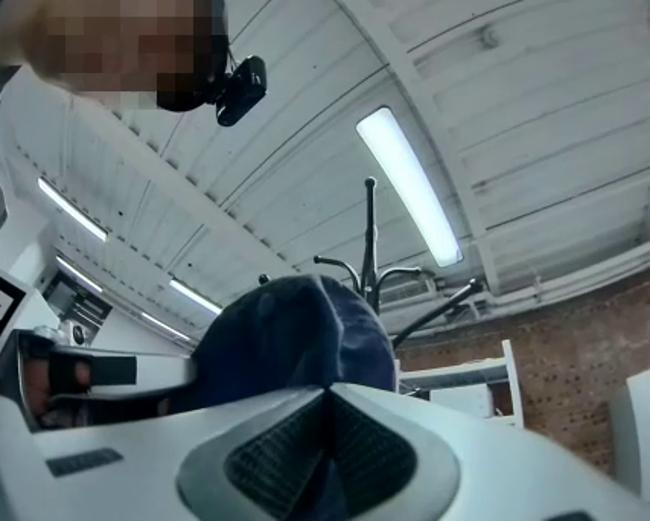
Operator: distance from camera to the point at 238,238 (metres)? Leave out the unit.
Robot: 2.24
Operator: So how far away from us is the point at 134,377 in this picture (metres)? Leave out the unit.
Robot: 0.12
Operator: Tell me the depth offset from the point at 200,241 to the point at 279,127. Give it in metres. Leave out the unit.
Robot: -1.11
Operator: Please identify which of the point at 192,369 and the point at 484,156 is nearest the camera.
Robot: point at 192,369
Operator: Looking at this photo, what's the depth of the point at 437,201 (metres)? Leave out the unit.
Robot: 1.29
